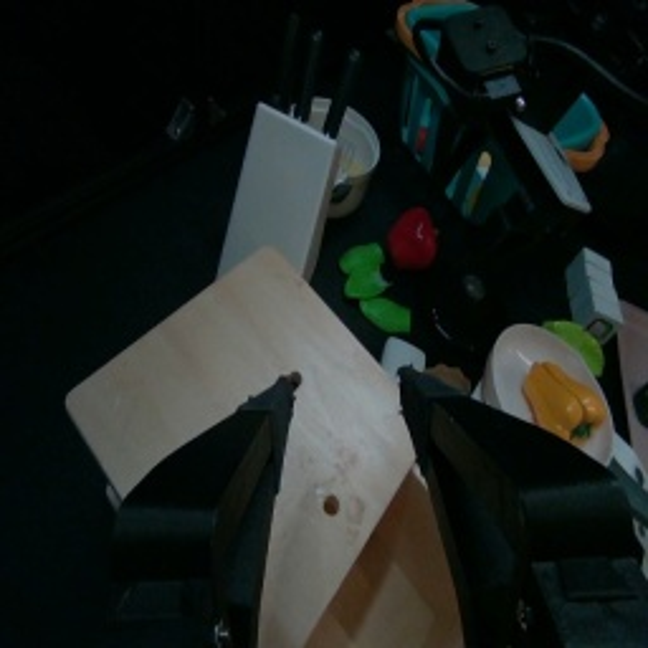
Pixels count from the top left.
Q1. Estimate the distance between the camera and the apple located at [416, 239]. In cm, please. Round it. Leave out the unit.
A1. 42

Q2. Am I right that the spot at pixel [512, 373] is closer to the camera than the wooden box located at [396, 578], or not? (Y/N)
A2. N.

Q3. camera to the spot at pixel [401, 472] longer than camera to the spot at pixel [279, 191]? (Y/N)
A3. N.

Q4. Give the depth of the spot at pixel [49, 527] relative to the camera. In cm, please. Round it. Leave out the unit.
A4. 27

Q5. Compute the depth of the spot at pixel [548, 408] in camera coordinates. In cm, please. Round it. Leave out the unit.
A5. 32

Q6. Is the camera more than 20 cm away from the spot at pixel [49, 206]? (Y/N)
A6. Y.

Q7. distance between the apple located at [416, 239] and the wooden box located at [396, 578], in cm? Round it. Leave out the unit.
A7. 25

